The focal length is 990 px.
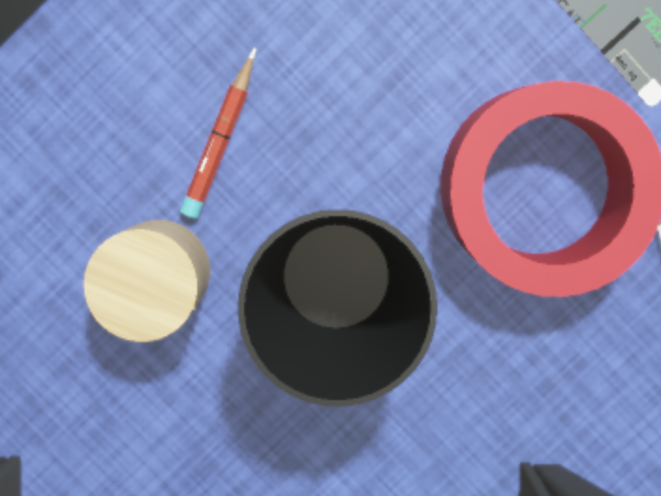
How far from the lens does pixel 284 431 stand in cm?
55.8

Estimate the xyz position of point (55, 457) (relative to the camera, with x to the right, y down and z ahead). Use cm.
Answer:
(-15.5, 11.8, 55.9)

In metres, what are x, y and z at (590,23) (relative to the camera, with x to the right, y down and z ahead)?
(0.140, -0.121, 0.530)

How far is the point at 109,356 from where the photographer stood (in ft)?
1.81

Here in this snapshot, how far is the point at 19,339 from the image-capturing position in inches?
21.71

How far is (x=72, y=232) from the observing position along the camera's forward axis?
0.54 meters

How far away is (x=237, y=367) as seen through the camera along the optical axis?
0.55 meters

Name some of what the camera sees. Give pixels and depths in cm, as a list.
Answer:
- cup (337, 307): 54.5 cm
- cylinder (147, 280): 49.2 cm
- pencil (216, 141): 52.9 cm

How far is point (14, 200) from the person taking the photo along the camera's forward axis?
0.54 metres

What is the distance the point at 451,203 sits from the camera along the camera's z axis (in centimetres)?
49.6

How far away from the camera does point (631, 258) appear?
49.8 cm
